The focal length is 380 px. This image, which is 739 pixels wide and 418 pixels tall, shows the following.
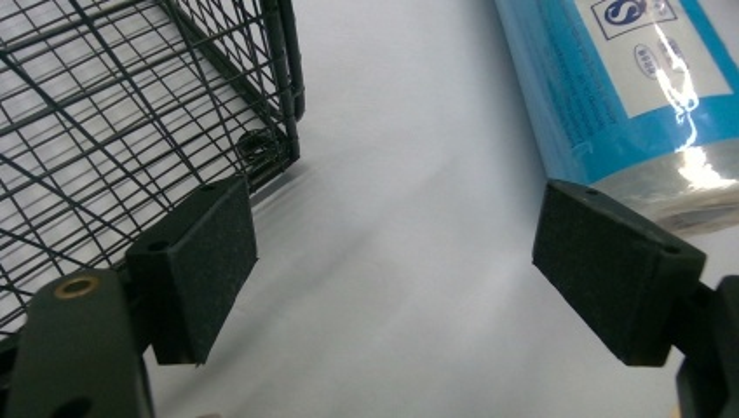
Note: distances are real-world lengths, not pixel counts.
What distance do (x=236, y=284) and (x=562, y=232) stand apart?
81 millimetres

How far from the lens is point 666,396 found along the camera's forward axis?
0.132 m

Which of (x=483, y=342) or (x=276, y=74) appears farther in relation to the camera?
(x=483, y=342)

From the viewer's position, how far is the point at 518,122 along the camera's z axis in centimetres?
16.9

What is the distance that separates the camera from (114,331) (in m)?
0.057

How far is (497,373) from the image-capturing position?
12.9 cm

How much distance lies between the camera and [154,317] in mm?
71

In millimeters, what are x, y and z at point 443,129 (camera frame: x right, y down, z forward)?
(32, -34, 164)

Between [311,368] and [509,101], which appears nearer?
[311,368]

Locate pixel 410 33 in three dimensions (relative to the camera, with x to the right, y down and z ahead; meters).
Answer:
(0.019, -0.083, 0.179)

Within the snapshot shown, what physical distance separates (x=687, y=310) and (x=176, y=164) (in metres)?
0.154

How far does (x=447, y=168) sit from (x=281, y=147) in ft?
0.221

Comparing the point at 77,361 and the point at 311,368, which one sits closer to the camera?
the point at 77,361

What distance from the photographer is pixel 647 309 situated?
69 millimetres

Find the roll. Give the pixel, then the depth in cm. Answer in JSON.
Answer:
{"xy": [628, 96], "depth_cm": 11.1}

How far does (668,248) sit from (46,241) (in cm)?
17.9

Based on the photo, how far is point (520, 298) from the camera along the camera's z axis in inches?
5.51

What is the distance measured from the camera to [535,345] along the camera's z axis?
0.134m
